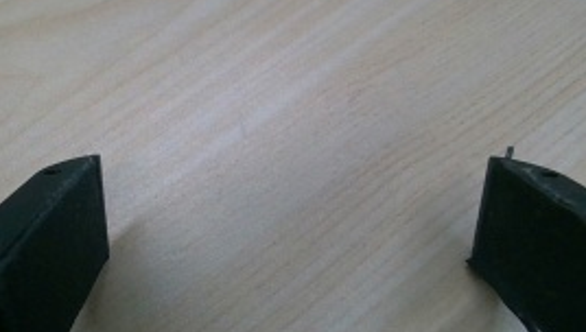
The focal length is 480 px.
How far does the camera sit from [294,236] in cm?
10.5

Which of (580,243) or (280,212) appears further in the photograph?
(280,212)

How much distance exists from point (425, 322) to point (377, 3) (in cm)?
8.8

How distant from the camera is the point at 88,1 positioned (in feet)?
0.436

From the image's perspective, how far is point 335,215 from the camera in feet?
0.355

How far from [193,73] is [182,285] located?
0.182 ft

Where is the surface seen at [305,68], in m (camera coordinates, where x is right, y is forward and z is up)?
(0.003, 0.126, 0.026)

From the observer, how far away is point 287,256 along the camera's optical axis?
0.103 meters

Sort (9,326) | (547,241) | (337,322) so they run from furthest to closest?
(337,322), (547,241), (9,326)

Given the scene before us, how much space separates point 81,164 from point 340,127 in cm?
6.2

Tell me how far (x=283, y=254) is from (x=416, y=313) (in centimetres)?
3.0

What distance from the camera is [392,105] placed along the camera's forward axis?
12.2cm

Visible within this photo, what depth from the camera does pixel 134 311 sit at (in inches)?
3.76

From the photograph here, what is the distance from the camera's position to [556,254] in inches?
3.00

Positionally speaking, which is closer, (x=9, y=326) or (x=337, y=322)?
(x=9, y=326)

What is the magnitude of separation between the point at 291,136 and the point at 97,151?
0.047 metres

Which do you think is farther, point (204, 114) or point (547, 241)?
point (204, 114)

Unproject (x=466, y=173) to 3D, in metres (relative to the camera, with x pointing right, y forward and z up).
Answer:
(0.040, 0.115, -0.002)

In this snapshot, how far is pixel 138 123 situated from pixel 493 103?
89 mm

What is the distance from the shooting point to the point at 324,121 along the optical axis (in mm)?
119

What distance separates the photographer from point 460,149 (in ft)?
0.387

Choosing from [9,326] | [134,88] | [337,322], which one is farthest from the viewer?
[134,88]

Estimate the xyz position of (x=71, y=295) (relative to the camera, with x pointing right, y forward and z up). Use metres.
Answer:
(-0.036, 0.074, -0.021)
